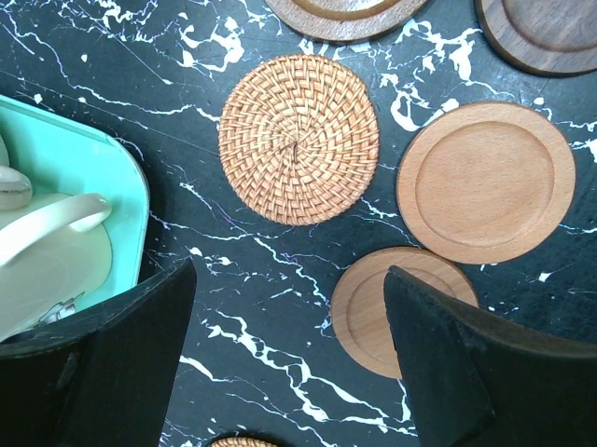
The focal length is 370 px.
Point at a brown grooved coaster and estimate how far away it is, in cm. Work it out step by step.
Location: (488, 172)
Endpoints: (429, 125), (543, 239)
Size in pixels = sqrt((543 - 429)**2 + (239 - 125)**2) = 161 px
True size ~ 8.9 cm
Depth = focal length * true size / size in pixels = 370 * 8.9 / 161 = 20.5 cm
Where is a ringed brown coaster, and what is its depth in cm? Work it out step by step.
Location: (299, 134)
Endpoints: (298, 55), (298, 224)
Size in pixels = 224 - 55 = 169 px
True size ~ 9.8 cm
Depth = focal length * true size / size in pixels = 370 * 9.8 / 169 = 21.5 cm
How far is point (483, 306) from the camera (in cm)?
22.2
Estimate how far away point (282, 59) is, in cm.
20.6
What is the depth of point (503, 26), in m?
0.177
